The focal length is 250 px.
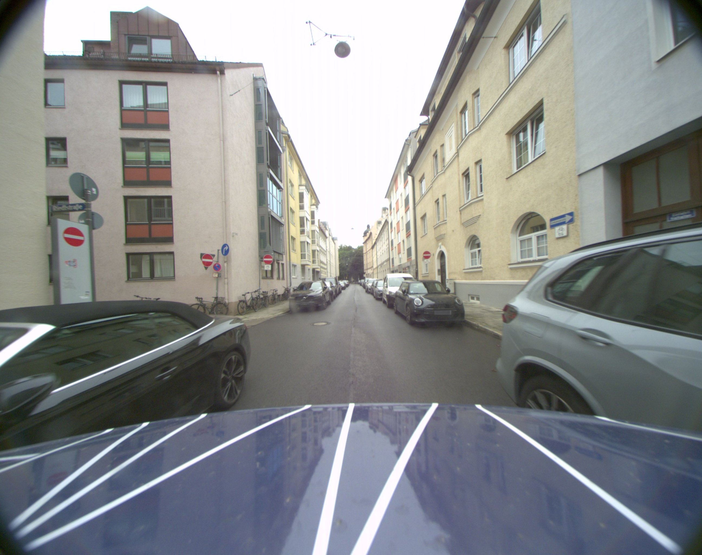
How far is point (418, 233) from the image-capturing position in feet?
72.0

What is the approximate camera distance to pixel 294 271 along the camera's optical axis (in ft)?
81.2

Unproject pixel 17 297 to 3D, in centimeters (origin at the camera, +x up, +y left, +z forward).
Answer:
(-31, 593, 436)

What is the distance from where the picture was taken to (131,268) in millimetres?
11962

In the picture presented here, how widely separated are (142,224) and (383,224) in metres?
43.0

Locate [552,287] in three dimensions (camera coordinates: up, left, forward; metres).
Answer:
(-0.06, -1.68, 2.07)

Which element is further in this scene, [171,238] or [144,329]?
[171,238]

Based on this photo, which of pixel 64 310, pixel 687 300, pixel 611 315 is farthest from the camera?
pixel 64 310

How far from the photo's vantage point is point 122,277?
11340 mm

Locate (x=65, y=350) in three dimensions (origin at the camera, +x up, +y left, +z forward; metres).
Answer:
(-0.46, 1.89, 1.62)

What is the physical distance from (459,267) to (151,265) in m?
15.4

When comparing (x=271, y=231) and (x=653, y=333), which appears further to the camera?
(x=271, y=231)

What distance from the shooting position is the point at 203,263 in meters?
10.9

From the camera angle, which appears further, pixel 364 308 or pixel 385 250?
pixel 385 250

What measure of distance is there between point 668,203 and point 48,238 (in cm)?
1278

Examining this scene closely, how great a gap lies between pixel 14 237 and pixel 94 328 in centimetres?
466

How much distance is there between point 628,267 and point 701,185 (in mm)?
5272

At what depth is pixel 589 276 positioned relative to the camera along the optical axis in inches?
70.2

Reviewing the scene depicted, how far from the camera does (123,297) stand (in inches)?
446

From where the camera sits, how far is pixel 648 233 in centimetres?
516

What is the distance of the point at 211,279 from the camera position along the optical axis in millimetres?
11556

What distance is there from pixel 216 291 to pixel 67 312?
21.7 feet

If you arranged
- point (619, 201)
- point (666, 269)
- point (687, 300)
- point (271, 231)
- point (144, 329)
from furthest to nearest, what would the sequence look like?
point (271, 231)
point (619, 201)
point (144, 329)
point (666, 269)
point (687, 300)
